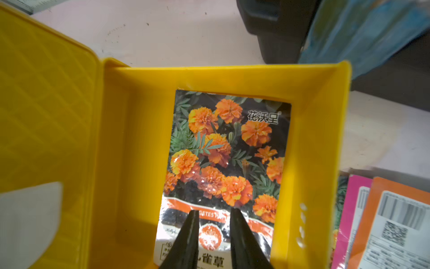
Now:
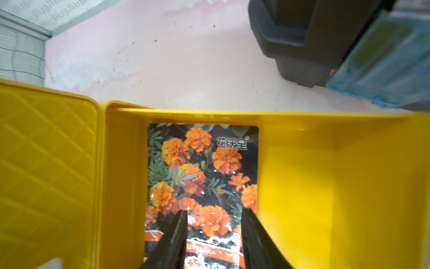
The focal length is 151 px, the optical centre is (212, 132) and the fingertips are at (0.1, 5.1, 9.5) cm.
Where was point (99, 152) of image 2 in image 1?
[96, 101]
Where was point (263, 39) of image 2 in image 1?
[247, 14]
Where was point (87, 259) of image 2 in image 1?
[81, 197]
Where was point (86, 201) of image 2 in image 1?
[83, 142]
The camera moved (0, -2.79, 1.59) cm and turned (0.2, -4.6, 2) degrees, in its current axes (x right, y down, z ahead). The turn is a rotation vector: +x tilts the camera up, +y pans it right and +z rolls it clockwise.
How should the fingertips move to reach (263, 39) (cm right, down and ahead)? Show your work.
Match in image 1: (247, 14)
Lens distortion: small, but non-square pixels can throw off triangulation
Estimated depth ≈ 9.3 cm
Right of the camera ≈ 3.2 cm
Down from the camera ≈ -5.4 cm
From the fingertips = (right, down, depth) - fingertips = (3.2, -5.4, 9.3) - (0.1, 5.1, 9.5) = (3.1, -10.5, -0.2) cm
Between the fingers? no
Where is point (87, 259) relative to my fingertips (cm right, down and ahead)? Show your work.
Match in image 1: (81, 197)
Lens distortion: small
Corrected for the turn = (81, 197) rotated by (-0.2, 4.6, -2) degrees = (103, 198)
Parallax in y = 198 - 259 = -61 px
Pixels from centre = 198 - 132 = 66 px
Depth = (focal length * move down - pixels from centre * move ahead) / parallax = (151 * (-2.79) - 66 * 1.59) / (-61) = (-421.29 - 104.94) / (-61) = -526.23 / (-61) = 8.6 cm
Right of the camera ≈ -7.2 cm
Down from the camera ≈ 6.8 cm
From the fingertips = (right, down, depth) - fingertips = (-7.2, 6.8, 8.6) - (0.1, 5.1, 9.5) = (-7.3, 1.7, -0.9) cm
Between the fingers? no
